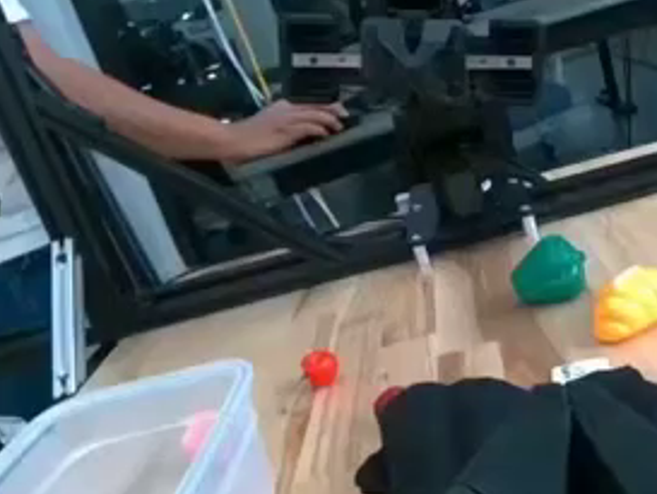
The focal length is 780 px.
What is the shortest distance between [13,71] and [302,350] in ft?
1.147

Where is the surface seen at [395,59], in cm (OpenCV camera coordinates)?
(4.8, -12.9, 54.5)

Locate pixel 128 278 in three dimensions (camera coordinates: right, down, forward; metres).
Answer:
(-0.188, 0.032, 0.819)

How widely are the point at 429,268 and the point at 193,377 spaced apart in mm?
331

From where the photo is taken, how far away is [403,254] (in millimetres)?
761

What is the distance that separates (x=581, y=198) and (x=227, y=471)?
0.490 m

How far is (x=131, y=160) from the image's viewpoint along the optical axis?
0.763 m

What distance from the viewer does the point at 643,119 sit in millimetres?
3296

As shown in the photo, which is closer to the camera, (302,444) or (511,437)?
(511,437)

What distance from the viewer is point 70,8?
12.362ft

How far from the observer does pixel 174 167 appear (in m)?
0.768

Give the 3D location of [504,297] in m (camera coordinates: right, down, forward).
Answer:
(0.138, 0.039, 0.600)

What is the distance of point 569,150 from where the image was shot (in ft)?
11.647

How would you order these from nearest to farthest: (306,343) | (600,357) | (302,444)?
(600,357) < (302,444) < (306,343)

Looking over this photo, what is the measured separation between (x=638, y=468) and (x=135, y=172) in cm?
80.9

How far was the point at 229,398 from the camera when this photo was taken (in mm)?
384

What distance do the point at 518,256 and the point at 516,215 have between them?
68 mm

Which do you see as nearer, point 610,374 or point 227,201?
point 610,374

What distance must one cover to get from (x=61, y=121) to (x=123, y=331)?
0.677ft

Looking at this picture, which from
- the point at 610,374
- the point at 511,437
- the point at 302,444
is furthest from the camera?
the point at 302,444

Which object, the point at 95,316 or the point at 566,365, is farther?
the point at 95,316

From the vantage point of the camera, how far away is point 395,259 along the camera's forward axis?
76.1 centimetres

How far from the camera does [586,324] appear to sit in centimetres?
51.4
